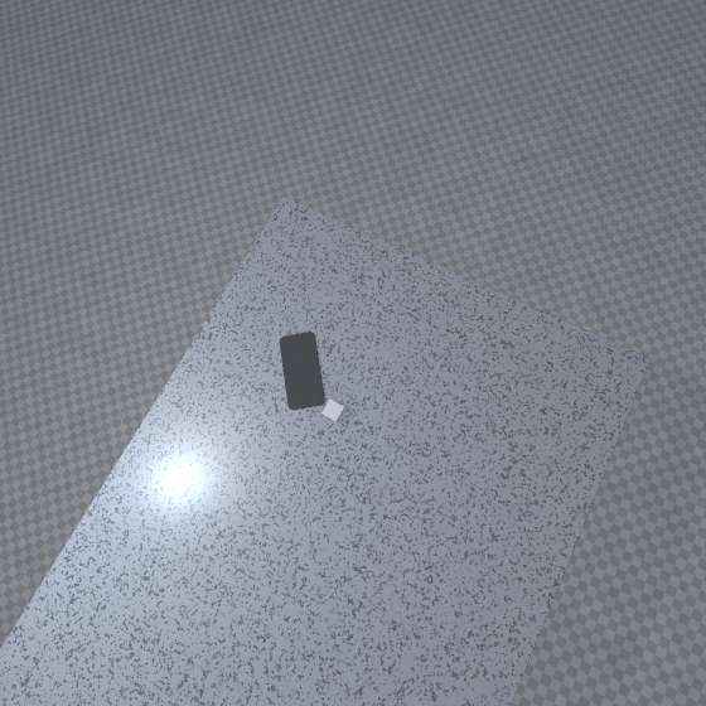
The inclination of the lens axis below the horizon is 75°.
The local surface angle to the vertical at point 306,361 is 90°.
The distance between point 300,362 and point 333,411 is 12.4 cm.
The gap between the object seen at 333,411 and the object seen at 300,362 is 1.1 cm.
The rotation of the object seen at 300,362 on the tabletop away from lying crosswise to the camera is 80°.
